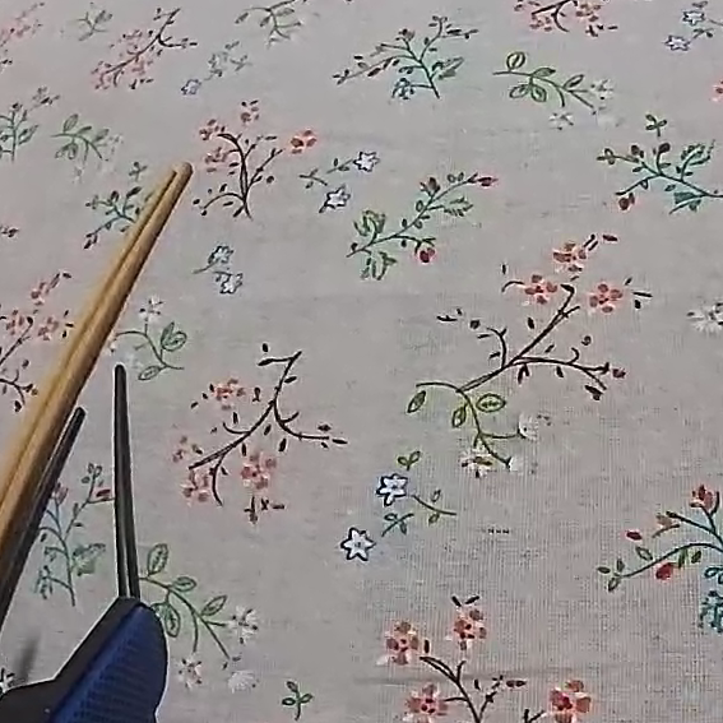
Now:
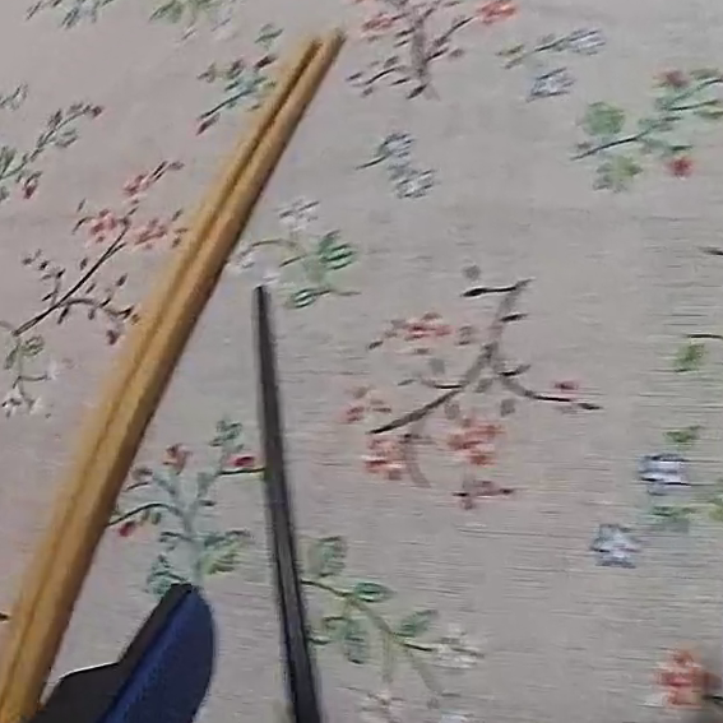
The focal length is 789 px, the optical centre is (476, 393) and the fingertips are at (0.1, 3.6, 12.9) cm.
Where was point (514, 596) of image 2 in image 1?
[282, 583]
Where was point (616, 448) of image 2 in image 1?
[360, 471]
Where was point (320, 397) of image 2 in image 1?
[157, 444]
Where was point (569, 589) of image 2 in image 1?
[322, 577]
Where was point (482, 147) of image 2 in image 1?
[281, 252]
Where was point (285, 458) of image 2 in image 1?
[131, 489]
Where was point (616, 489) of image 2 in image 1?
[358, 501]
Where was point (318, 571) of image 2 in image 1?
[149, 570]
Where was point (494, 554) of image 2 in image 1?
[269, 553]
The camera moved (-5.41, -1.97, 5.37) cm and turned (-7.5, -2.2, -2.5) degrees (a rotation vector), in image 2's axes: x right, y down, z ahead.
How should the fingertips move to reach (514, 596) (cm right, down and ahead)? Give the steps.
In image 1: (282, 583)
Lens distortion: small
Without the rotation = (282, 583) rotated by (7.5, 2.2, 2.5) degrees = (312, 468)
Disparity in x = 312 − 514 = -202 px
Pixels from centre = 312 − 476 = -164 px
Depth = (focal length × move right − pixels from centre × move ahead) ÷ disparity = (789 × (-5.41) − (-164) × 5.37) ÷ (-202) = (-4268.49 − (-880.68)) ÷ (-202) = -3387.81 ÷ (-202) = 16.8 cm
Right of the camera = (x − centre x) × depth ÷ focal length = (514 − 476) × 16.8 ÷ 789 = 0.8 cm
Down from the camera = (y − centre y) × depth ÷ focal length = (596 − 393) × 16.8 ÷ 789 = 4.3 cm
From the fingertips = (right, down, depth) − fingertips = (0.8, 4.3, 16.8) − (0.1, 3.6, 12.9) = (0.7, 0.7, 3.9) cm
Between the fingers? no
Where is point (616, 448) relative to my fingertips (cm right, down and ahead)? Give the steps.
In image 1: (360, 471)
Lens distortion: small
Without the rotation = (360, 471) rotated by (7.5, 2.2, 2.5) degrees = (390, 363)
Disparity in x = 390 − 616 = -226 px
Pixels from centre = 390 − 476 = -86 px
Depth = (focal length × move right − pixels from centre × move ahead) ÷ disparity = (789 × (-5.41) − (-86) × 5.37) ÷ (-226) = (-4268.49 − (-461.82)) ÷ (-226) = -3806.67 ÷ (-226) = 16.8 cm
Right of the camera = (x − centre x) × depth ÷ focal length = (616 − 476) × 16.8 ÷ 789 = 3.0 cm
Down from the camera = (y − centre y) × depth ÷ focal length = (448 − 393) × 16.8 ÷ 789 = 1.2 cm
From the fingertips = (right, down, depth) − fingertips = (3.0, 1.2, 16.8) − (0.1, 3.6, 12.9) = (2.9, -2.4, 3.9) cm
Between the fingers? no
